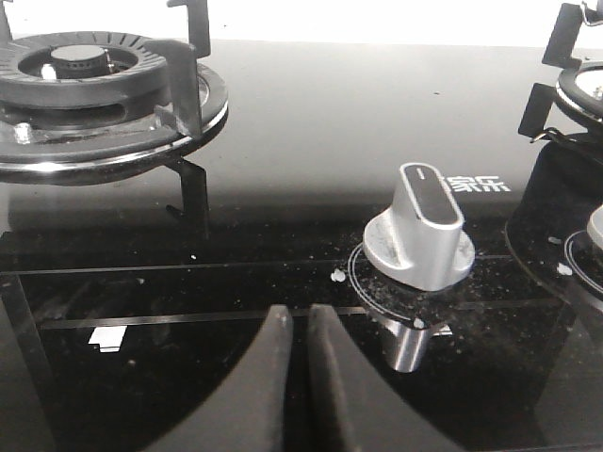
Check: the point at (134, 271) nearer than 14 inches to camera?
Yes
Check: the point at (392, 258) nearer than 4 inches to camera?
No
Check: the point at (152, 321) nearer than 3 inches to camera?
No
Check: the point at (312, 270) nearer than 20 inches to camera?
Yes
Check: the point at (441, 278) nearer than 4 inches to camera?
No
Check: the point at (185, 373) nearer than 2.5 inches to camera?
No
